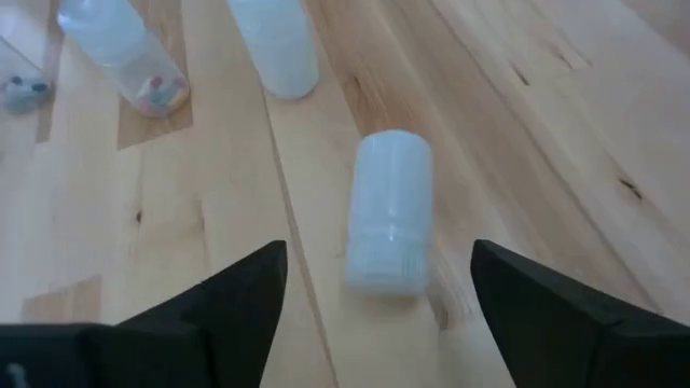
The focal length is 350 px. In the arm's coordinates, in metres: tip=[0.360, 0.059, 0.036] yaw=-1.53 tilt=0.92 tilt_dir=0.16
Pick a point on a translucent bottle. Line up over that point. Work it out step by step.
Translucent bottle: at (389, 210)
Spot straight below the gripper: (388, 281)
Offset right in the picture: about 0.003 m
Offset up in the picture: about 0.024 m
Picture right, in the arm's axes = (cos(yaw), sin(yaw)) = (cos(-1.53), sin(-1.53)) = (0.041, -0.999)
Picture up, in the arm's axes = (-sin(yaw), cos(yaw)) = (0.999, 0.041)
Move = offset right * picture right + offset up * picture up = 0.003 * (0.041, -0.999) + 0.024 * (0.999, 0.041) = (0.024, -0.002) m
Goal = tip + move = (0.360, 0.059) + (0.024, -0.002) = (0.384, 0.057) m
Distance to move = sqrt(0.024^2 + (-0.002)^2) = 0.024 m
Lined up to begin with (within 0.02 m)? 0.024 >= 0.02, so no
